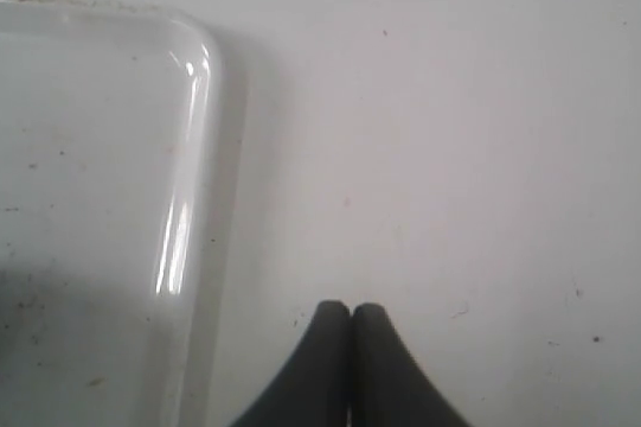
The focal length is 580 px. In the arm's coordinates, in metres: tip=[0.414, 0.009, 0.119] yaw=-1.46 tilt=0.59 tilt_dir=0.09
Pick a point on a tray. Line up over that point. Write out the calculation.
Tray: pixel (96, 95)
Where the gripper would land: (339, 342)
Error right in the image ≈ -0.105 m
Error up in the image ≈ 0.099 m
Image right, in the arm's axes = (cos(yaw), sin(yaw)) = (cos(-1.46), sin(-1.46)) = (0.111, -0.994)
Image up, in the arm's axes = (-sin(yaw), cos(yaw)) = (0.994, 0.111)
Move = error right × image right + error up × image up = -0.105 × (0.111, -0.994) + 0.099 × (0.994, 0.111) = (0.087, 0.115) m
Goal = tip + move = (0.414, 0.009) + (0.087, 0.115) = (0.501, 0.124) m
Length of the move = √(0.087² + 0.115²) = 0.144 m
Lined up before the move (within 0.02 m)? 0.144 ≥ 0.02, so no
